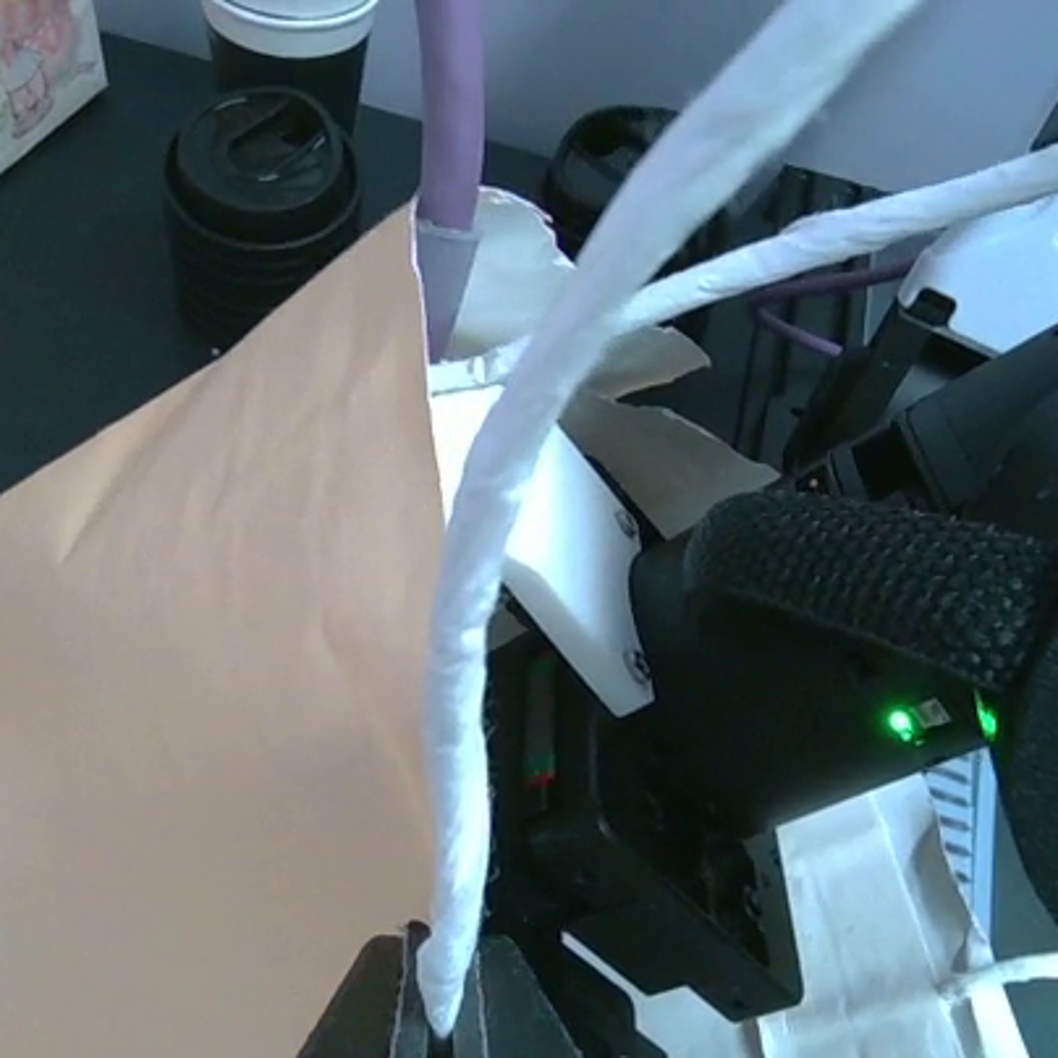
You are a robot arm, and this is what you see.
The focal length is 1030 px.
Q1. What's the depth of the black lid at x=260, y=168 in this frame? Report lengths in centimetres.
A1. 43.9 cm

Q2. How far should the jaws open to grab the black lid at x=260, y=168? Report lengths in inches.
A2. 3.1 in

